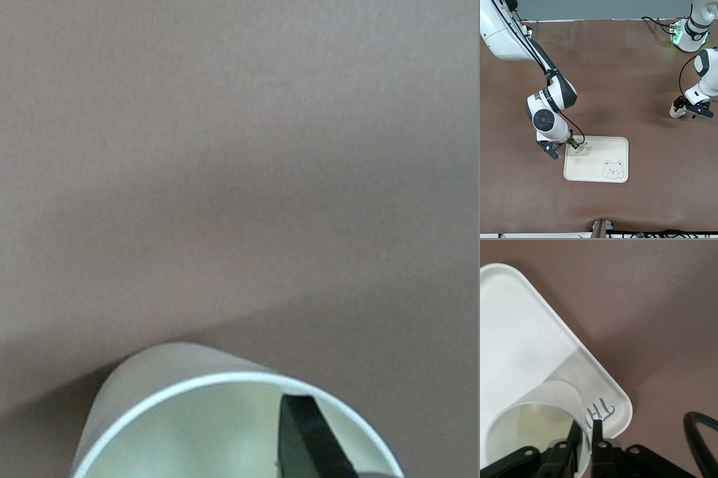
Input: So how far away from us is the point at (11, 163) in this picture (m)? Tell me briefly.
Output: 0.203 metres or so.
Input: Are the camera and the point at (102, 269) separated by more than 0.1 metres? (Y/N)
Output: Y
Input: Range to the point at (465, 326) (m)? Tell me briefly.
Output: About 0.243 metres from the camera.
